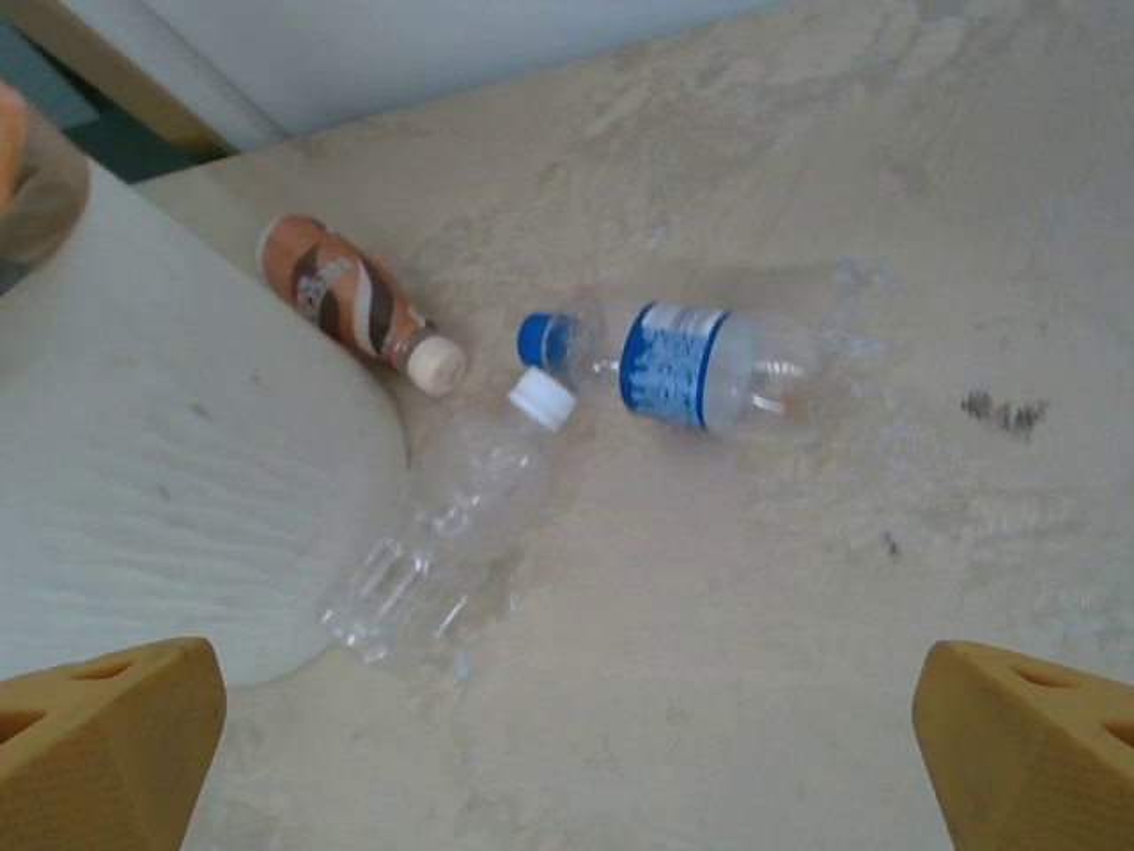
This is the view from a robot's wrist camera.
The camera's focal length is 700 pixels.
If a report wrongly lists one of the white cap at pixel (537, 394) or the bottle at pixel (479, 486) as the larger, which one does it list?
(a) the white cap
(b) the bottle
(a)
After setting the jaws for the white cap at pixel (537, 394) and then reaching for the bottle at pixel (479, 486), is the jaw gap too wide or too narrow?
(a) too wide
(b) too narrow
(b)
